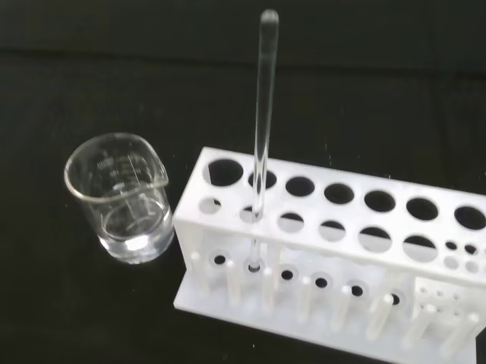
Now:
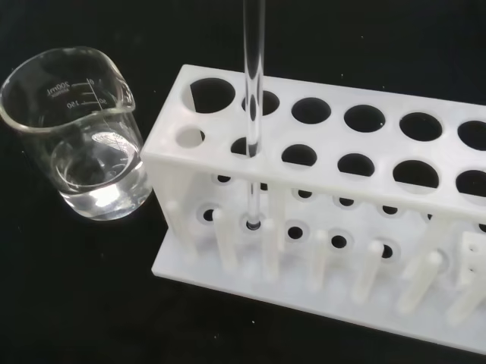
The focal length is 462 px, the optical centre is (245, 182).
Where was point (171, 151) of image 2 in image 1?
[195, 217]
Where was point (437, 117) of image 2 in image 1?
[392, 195]
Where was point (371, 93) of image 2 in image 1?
[345, 174]
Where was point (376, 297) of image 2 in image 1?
[349, 327]
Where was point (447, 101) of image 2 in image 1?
[399, 181]
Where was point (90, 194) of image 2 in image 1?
[127, 243]
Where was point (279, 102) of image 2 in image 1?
[276, 179]
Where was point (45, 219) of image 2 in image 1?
[86, 262]
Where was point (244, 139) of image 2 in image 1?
[250, 208]
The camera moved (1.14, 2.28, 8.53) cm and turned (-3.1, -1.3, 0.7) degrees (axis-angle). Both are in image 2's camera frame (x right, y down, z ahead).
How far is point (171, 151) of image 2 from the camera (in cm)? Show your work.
Match in image 1: (195, 217)
Lens distortion: small
With the camera's turn undone = (195, 217) rotated by (3.1, 1.3, -0.7) degrees = (206, 192)
Disparity in y = 192 - 151 = 41 px
Pixels from centre = 192 - 182 = 10 px
Depth = (focal length · move down - pixels from centre · move ahead) / disparity = (462 · 2.28 - 10 · 8.53) / 41 = (1053.36 - 85.3) / 41 = 968.06 / 41 = 23.6 cm
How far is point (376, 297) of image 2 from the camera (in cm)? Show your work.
Match in image 1: (349, 327)
Lens distortion: small
With the camera's turn undone = (349, 327) rotated by (3.1, 1.3, -0.7) degrees = (360, 299)
Disparity in x = 360 - 376 = -16 px
Pixels from centre = 360 - 245 = 115 px
Depth = (focal length · move right - pixels from centre · move ahead) / disparity = (462 · 1.14 - 115 · 8.53) / (-16) = (526.68 - 980.95) / (-16) = -454.27 / (-16) = 28.4 cm
